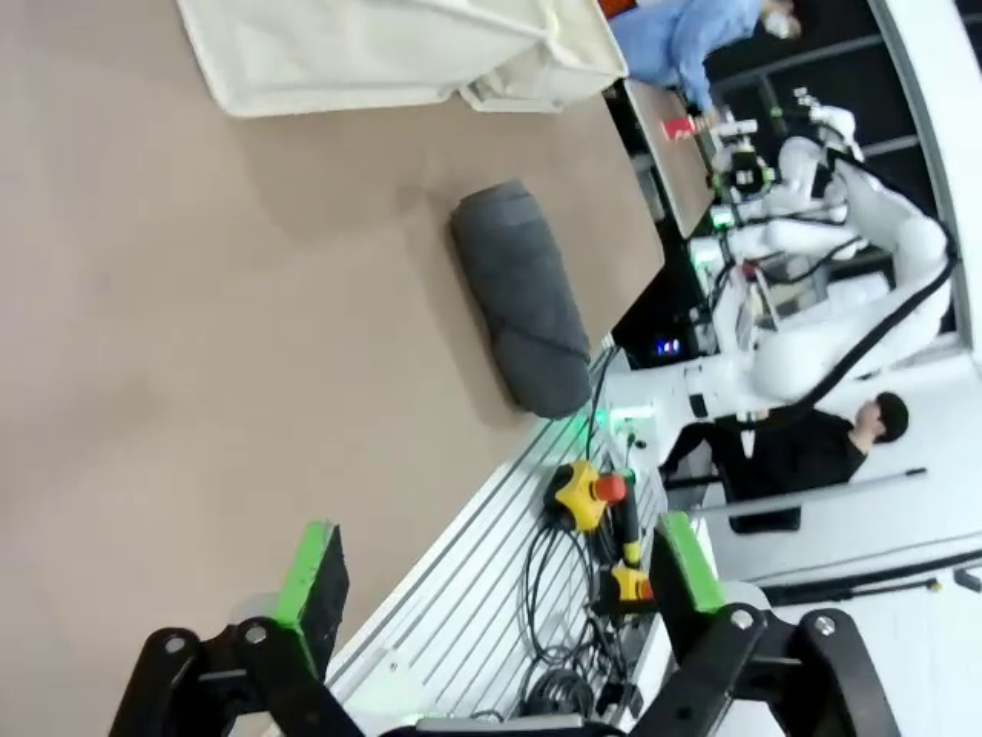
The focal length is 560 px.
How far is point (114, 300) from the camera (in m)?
0.230
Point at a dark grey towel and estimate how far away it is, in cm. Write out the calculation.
Location: (510, 257)
Endpoints: (485, 191), (567, 415)
Apparent size = √((567 − 485)² + (415 − 191)²) = 239 px
True size ≈ 20.1 cm
Depth = focal length × true size ÷ apparent size = 560 × 20.1 ÷ 239 = 47.1 cm
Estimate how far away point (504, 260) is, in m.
0.444
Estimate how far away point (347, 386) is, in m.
0.349
